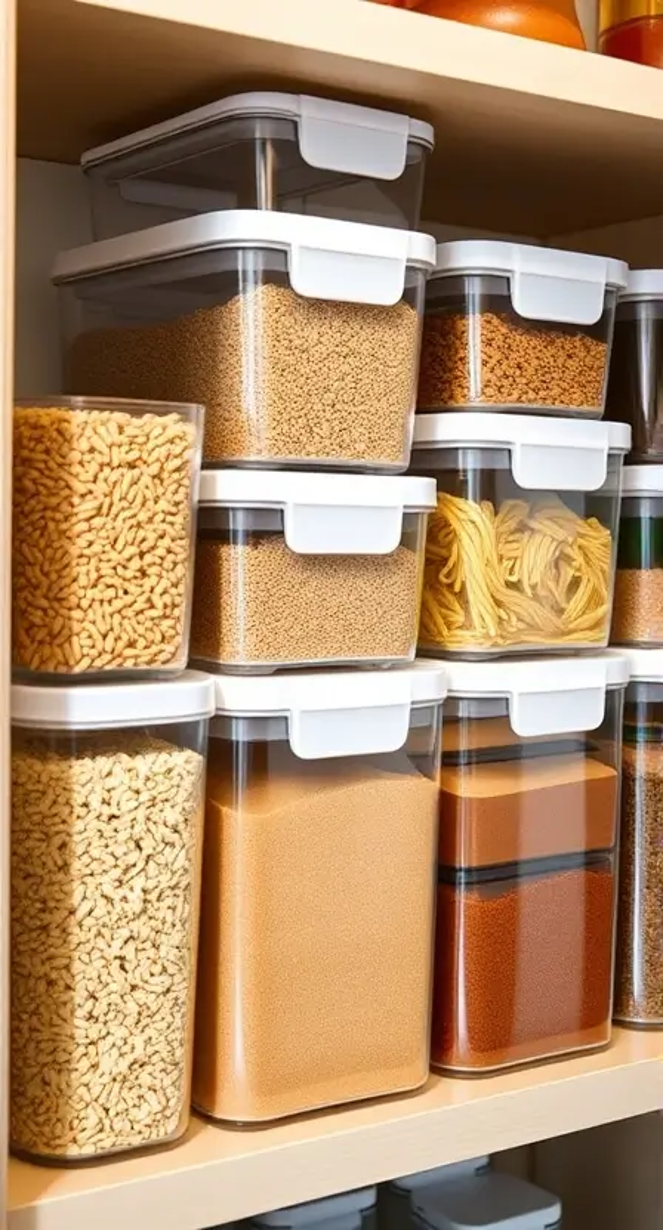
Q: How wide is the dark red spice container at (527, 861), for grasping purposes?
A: 0.10 m
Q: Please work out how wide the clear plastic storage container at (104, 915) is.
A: 0.09 m
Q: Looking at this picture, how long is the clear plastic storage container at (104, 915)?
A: 0.23 m
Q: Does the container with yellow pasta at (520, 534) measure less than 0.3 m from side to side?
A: yes
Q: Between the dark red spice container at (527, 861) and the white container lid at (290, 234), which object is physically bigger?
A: the dark red spice container
